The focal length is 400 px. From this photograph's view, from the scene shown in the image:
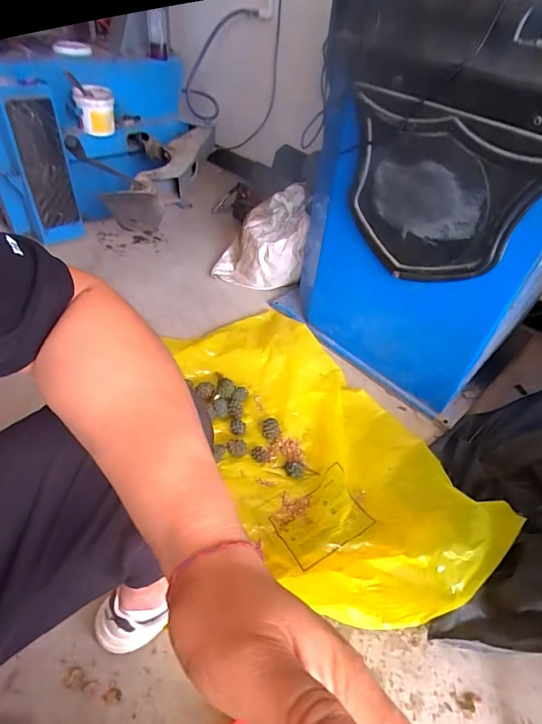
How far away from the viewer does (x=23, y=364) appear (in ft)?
0.973

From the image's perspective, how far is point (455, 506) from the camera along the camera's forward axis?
794mm

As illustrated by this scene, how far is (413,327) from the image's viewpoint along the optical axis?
98.6cm

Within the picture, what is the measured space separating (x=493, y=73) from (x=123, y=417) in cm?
81.8

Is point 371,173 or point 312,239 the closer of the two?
point 371,173

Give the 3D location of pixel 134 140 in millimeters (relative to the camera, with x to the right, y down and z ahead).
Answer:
(-475, -766, 1386)

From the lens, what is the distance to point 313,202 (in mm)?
1231

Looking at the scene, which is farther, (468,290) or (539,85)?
(468,290)

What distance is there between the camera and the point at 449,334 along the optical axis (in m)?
0.921

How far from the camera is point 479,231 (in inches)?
29.58

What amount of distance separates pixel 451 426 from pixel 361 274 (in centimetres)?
44.9

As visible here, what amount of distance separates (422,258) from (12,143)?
3.963ft

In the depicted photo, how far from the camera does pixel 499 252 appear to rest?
734 millimetres

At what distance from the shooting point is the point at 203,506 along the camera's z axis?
0.215m

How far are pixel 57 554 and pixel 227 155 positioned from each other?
1890 mm

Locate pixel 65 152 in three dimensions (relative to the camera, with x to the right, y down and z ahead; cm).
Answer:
(-63.0, -64.3, 122.4)

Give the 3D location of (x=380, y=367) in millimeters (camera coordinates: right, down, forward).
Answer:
(308, 16, 1127)

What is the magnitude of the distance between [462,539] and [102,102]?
149.6 cm

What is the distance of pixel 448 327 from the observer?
91.4cm

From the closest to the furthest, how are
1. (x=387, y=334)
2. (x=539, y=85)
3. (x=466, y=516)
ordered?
1. (x=539, y=85)
2. (x=466, y=516)
3. (x=387, y=334)

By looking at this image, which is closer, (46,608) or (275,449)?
(46,608)

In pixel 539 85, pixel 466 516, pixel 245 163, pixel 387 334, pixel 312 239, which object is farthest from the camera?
pixel 245 163

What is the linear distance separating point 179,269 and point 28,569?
1218 millimetres
